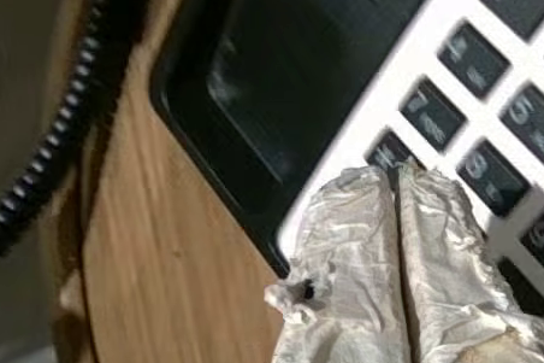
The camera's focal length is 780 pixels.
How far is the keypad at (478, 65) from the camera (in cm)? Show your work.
Real span ~ 1.4 cm
Edges: (450, 37), (496, 82)
Span in pixels = sqrt((496 - 450)**2 + (82 - 37)**2) = 64 px
Depth = focal length * real span / span in pixels = 780 * 1.4 / 64 = 17.1 cm
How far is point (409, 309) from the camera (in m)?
0.098
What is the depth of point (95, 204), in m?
0.308
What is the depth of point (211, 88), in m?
0.239
